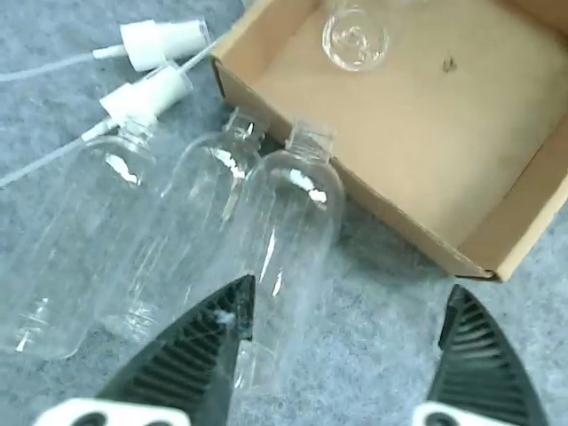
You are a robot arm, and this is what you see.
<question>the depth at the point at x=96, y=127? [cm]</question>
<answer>~19.8 cm</answer>
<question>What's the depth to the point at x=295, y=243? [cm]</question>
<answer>~20.0 cm</answer>
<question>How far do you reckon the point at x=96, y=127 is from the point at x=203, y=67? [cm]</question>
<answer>~6.3 cm</answer>
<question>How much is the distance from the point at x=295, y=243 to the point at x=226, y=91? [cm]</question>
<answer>~8.1 cm</answer>
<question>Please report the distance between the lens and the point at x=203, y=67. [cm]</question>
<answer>~21.5 cm</answer>
